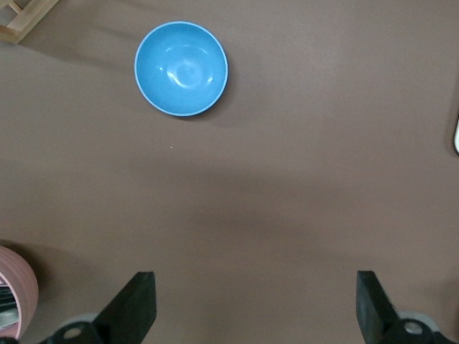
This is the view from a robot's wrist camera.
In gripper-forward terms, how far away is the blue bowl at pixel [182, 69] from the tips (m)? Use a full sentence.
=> For the fingertips to be even with the blue bowl at pixel [182, 69], the arm must advance 0.378 m.
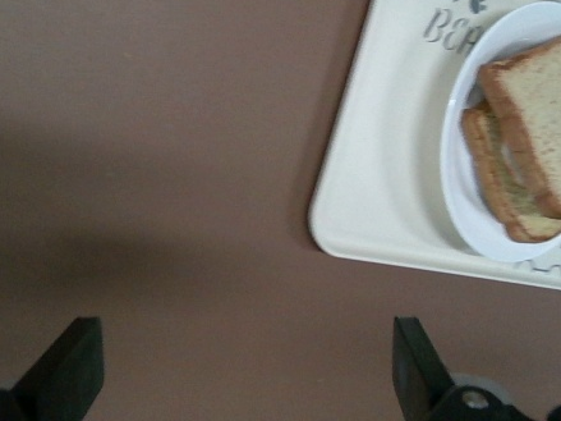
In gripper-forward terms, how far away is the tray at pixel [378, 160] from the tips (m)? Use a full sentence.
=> For the fingertips to be even with the tray at pixel [378, 160], the arm must advance 0.223 m.
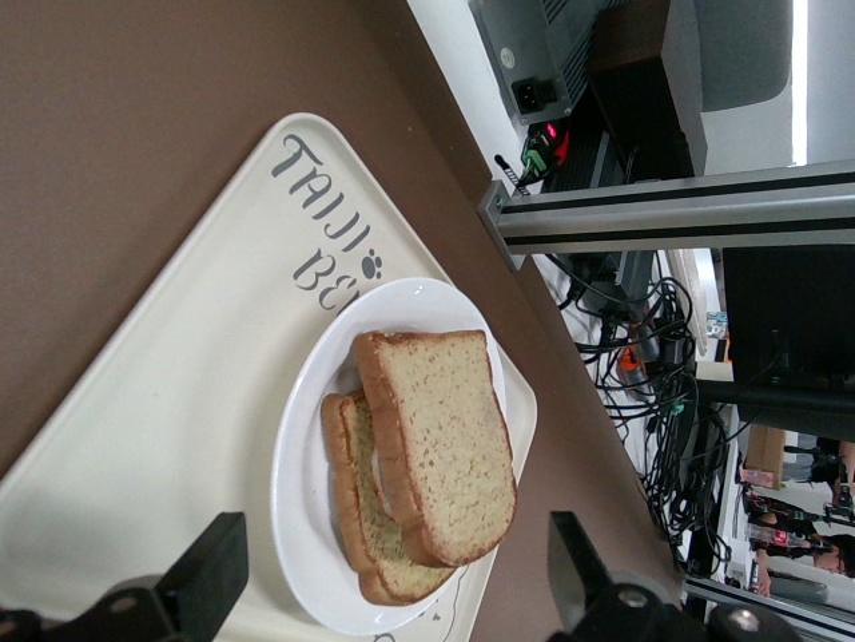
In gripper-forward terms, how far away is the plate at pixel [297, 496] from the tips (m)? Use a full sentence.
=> For the fingertips to be even with the plate at pixel [297, 496], the arm must advance 0.126 m.
